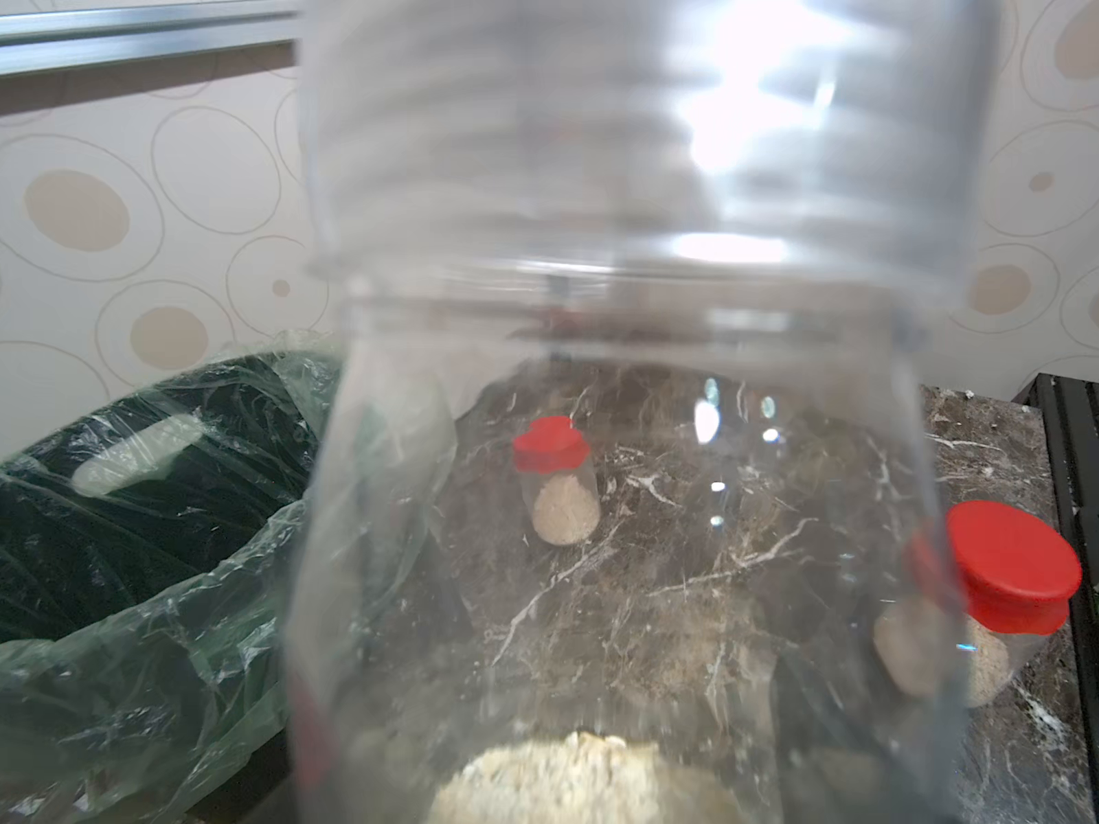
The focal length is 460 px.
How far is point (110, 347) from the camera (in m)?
0.417
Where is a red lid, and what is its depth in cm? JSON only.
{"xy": [1018, 564], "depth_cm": 25.7}
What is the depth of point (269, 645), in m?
0.182
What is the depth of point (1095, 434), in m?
0.487
